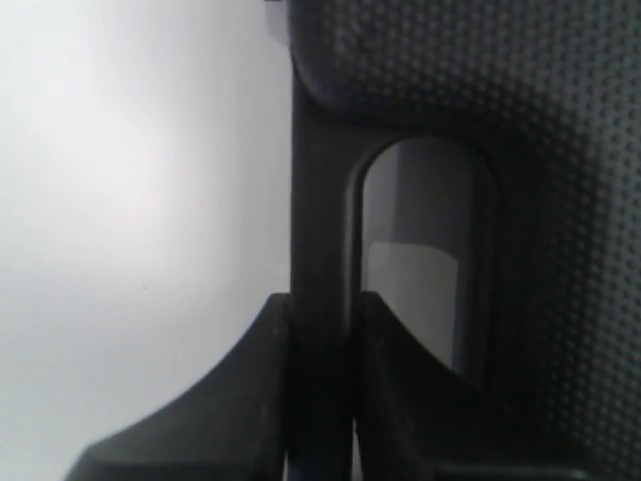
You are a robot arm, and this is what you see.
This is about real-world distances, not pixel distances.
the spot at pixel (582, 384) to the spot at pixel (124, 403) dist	12.9 cm
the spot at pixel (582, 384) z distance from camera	7.8 cm
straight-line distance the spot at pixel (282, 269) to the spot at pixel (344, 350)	4.7 cm
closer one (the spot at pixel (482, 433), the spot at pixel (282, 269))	the spot at pixel (482, 433)
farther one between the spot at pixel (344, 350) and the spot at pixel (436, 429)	the spot at pixel (344, 350)
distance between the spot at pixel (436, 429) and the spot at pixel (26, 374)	14.3 cm
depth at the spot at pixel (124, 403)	15.3 cm
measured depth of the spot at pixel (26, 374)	15.5 cm
